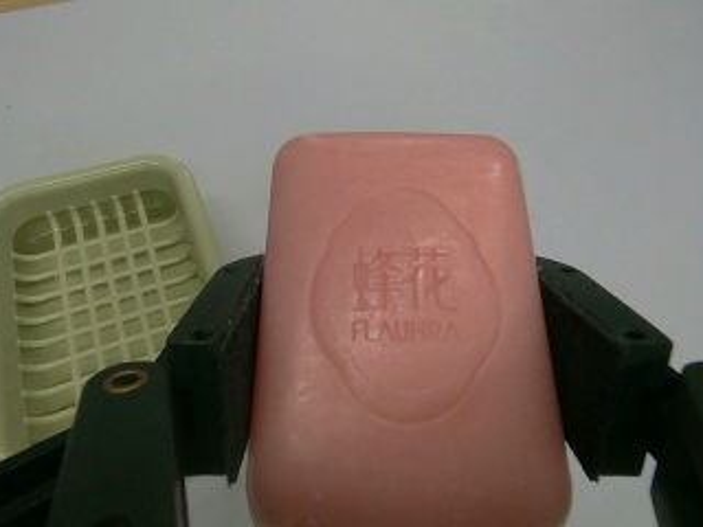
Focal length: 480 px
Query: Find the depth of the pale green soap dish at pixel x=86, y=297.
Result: 0.184 meters
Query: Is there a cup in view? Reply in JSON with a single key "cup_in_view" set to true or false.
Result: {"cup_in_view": false}
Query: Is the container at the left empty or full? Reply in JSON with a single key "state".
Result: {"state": "empty"}
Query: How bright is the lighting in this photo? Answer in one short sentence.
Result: The lighting is rather dim and soft.
